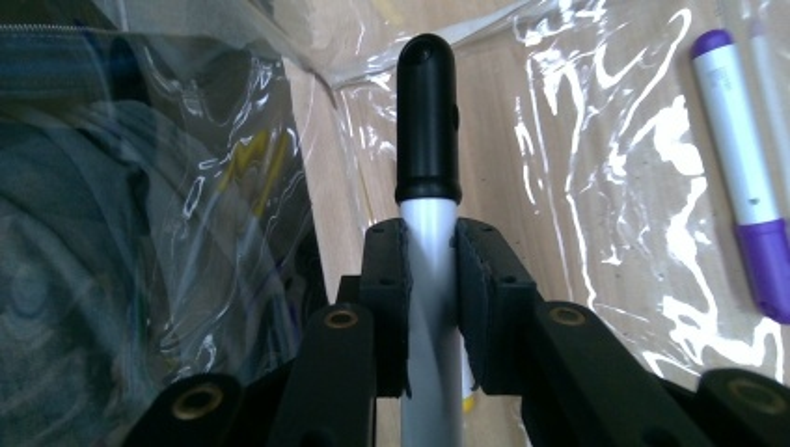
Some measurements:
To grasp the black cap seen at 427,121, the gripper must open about 1.8 cm.
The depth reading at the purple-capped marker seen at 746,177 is 17.8 cm.
